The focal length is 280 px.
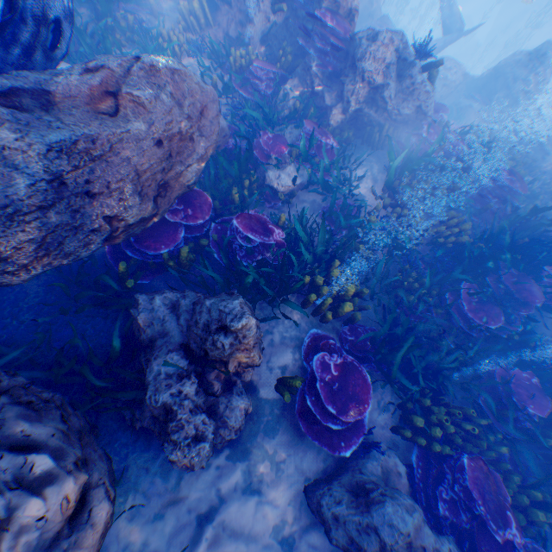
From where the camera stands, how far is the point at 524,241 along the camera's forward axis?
6.81 meters

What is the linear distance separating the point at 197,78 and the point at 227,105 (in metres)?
3.70

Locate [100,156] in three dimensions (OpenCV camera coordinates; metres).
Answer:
(-2.27, -1.54, 3.56)

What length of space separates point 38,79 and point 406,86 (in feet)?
24.5

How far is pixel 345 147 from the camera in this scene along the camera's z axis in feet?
24.9

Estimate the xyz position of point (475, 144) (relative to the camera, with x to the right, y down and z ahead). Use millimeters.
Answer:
(6392, -4211, 8836)

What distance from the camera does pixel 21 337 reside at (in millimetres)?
3768

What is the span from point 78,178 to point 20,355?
7.79ft

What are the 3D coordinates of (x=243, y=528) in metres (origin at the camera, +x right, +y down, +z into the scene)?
(-0.45, 3.49, 3.82)

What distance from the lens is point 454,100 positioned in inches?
623

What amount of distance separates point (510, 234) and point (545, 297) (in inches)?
71.0

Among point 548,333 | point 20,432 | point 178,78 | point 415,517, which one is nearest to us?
point 20,432

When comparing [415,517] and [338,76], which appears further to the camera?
[338,76]

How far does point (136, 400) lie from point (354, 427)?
339 cm

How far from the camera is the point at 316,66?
23.7 ft

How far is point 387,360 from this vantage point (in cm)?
506

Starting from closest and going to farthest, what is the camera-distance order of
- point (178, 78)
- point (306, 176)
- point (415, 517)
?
point (415, 517) → point (178, 78) → point (306, 176)

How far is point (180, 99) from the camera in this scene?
4.32m

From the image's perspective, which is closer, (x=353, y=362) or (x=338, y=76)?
(x=353, y=362)

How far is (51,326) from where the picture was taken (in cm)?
398

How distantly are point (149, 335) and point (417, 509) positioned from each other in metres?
4.43

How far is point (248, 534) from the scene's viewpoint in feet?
12.5

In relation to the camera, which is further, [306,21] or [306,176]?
[306,21]
